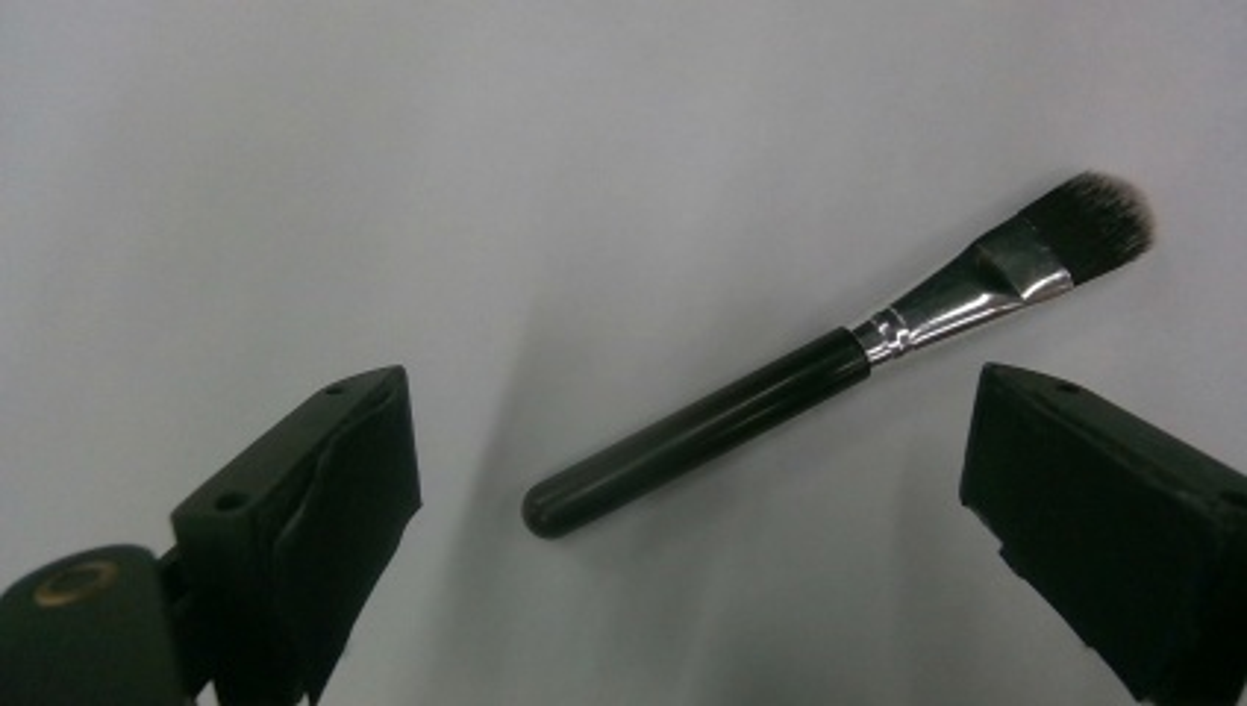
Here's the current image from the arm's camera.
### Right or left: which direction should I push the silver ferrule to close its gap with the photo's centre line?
Left

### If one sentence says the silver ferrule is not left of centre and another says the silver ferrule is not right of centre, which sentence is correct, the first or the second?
The first

